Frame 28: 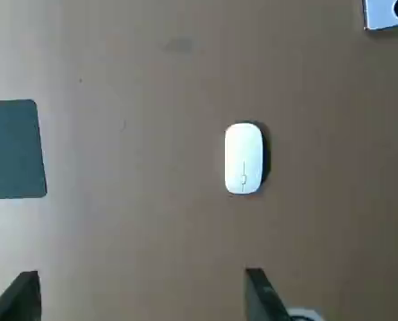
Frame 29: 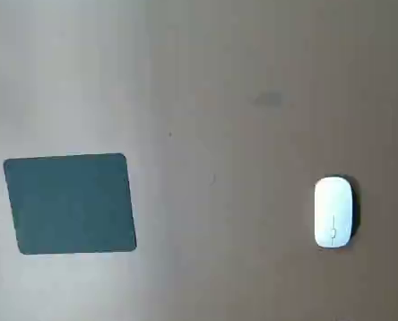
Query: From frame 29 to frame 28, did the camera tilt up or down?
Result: down
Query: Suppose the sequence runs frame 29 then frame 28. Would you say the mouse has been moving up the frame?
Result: yes
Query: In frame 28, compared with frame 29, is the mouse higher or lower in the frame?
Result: higher
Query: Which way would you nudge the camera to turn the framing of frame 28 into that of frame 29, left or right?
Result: left
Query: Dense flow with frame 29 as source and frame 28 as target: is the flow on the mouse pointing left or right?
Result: left
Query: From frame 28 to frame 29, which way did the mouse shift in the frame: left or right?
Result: right
